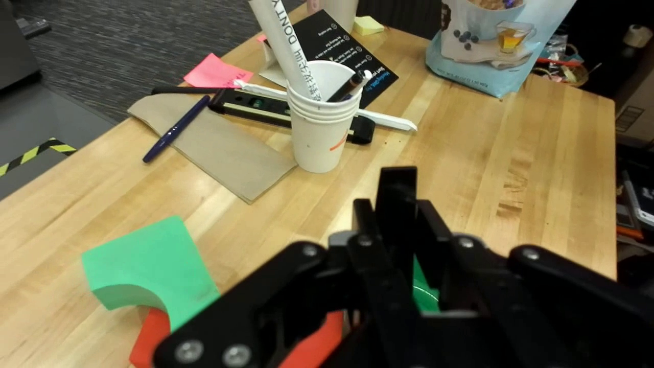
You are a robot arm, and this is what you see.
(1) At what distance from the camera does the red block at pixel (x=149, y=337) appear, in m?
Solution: approximately 0.281 m
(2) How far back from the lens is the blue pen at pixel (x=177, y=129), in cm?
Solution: approximately 48.2 cm
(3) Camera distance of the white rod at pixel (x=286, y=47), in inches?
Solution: approximately 12.7 in
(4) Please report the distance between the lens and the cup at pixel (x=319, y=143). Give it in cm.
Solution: approximately 41.6 cm
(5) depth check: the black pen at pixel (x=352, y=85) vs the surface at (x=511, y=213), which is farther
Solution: the surface at (x=511, y=213)
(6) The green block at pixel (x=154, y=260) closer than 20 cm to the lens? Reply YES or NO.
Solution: NO
